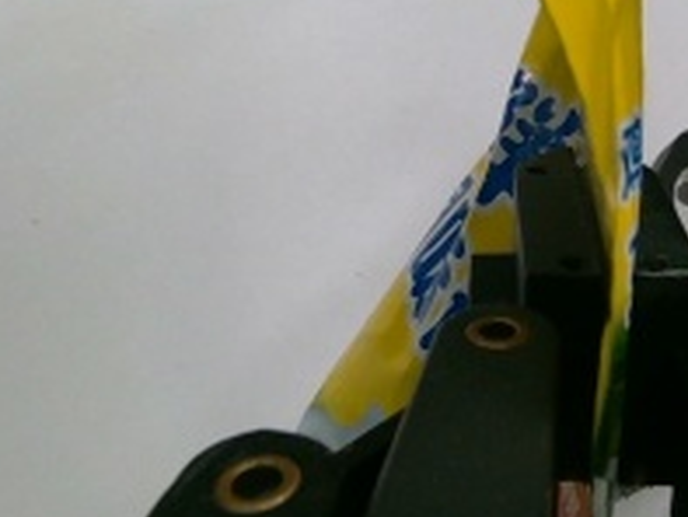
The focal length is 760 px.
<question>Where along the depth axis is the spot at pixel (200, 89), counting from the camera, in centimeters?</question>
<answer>Its depth is about 33.7 cm.</answer>
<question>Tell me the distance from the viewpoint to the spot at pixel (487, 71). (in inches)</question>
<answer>15.4 in, roughly.</answer>
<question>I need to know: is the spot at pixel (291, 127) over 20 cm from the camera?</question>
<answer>yep</answer>
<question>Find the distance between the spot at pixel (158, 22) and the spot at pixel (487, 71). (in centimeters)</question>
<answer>Roughly 16.0 cm in a straight line.</answer>
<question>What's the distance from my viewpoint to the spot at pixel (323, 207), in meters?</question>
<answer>That's 0.327 m.</answer>
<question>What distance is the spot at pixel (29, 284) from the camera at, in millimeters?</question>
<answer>284 mm or so.</answer>
